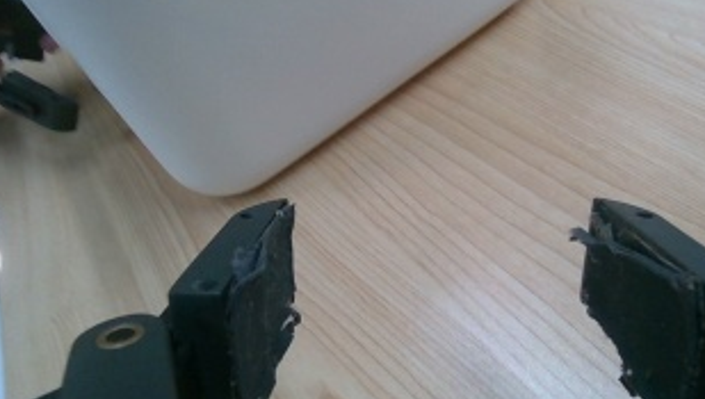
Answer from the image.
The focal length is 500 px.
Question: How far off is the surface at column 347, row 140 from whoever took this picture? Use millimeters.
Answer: The surface at column 347, row 140 sits about 253 mm away.

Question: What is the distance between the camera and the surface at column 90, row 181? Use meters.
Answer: About 0.30 m from the camera.

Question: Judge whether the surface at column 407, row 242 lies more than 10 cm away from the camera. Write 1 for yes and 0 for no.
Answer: 1

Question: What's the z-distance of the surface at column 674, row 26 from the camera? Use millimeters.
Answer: That's 238 mm.

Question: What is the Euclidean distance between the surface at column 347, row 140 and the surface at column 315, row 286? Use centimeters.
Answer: That's roughly 9 cm.

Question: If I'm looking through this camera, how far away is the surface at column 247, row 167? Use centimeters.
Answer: 23 cm from the camera.

